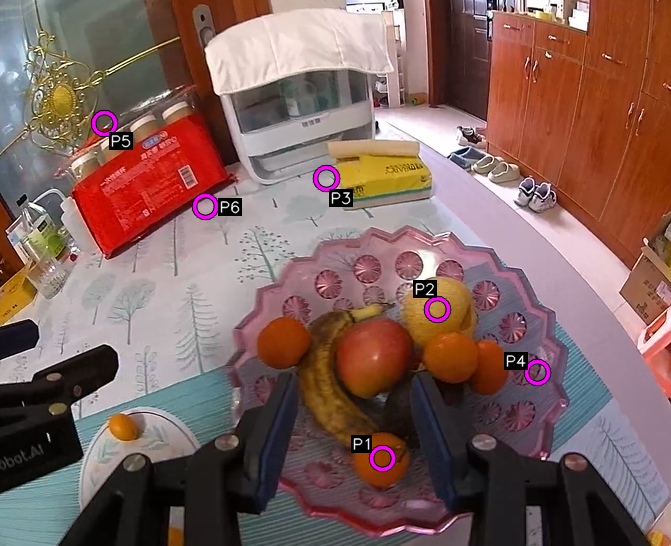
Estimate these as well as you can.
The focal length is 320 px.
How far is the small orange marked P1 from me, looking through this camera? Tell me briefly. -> Close to 7.3 inches.
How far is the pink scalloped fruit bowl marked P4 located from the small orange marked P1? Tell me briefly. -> Roughly 5.6 inches.
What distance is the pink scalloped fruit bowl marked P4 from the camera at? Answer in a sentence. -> I'd estimate 8.4 inches.
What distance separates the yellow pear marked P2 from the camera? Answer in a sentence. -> It's roughly 9.5 inches from the lens.
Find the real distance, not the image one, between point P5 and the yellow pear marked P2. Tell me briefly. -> Best guess: 29.8 inches.
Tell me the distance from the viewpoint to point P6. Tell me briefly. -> Depth: 22.1 inches.
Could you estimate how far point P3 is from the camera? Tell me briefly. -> Somewhere near 21.8 inches.
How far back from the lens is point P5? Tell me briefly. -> Close to 20.6 inches.
